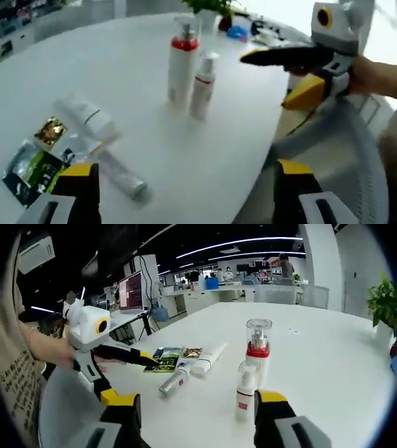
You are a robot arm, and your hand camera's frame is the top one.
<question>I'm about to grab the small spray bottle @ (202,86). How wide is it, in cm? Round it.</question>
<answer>approximately 3 cm</answer>
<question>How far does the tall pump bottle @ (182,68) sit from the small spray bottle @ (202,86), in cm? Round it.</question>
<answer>approximately 4 cm</answer>
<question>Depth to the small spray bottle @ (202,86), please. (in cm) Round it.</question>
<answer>approximately 24 cm</answer>
